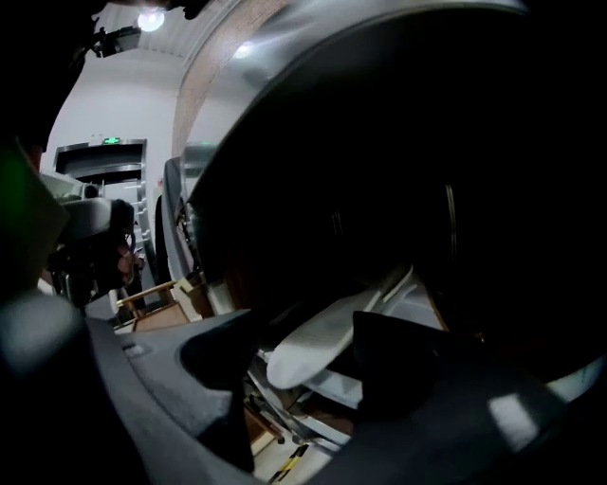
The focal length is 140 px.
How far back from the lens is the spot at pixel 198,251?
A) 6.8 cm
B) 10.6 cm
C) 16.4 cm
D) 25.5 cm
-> C
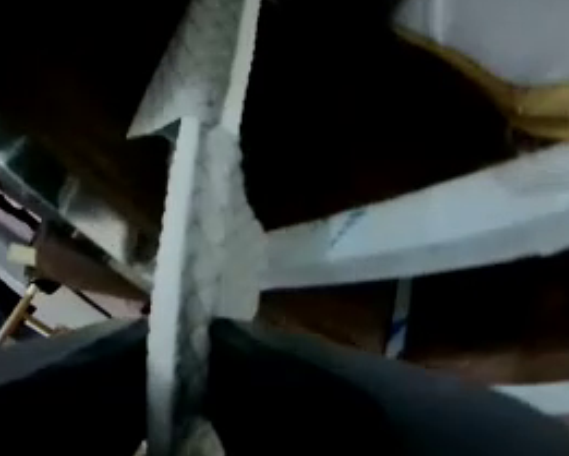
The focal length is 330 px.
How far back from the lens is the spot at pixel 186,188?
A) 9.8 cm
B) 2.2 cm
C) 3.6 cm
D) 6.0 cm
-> A
